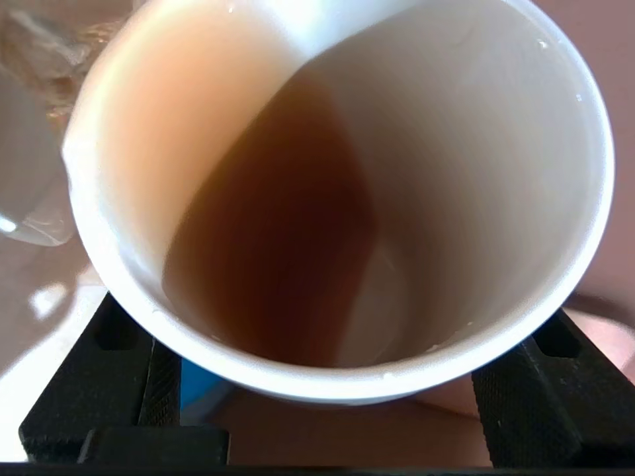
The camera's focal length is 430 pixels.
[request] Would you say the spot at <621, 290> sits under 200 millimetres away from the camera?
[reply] no
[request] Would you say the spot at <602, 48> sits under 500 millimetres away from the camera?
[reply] yes
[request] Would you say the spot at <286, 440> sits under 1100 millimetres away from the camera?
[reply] yes
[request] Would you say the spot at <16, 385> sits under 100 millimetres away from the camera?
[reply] no
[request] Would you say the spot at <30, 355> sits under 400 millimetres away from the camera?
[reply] yes
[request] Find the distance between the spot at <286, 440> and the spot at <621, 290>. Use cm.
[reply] The distance of the spot at <286, 440> from the spot at <621, 290> is about 51.3 centimetres.
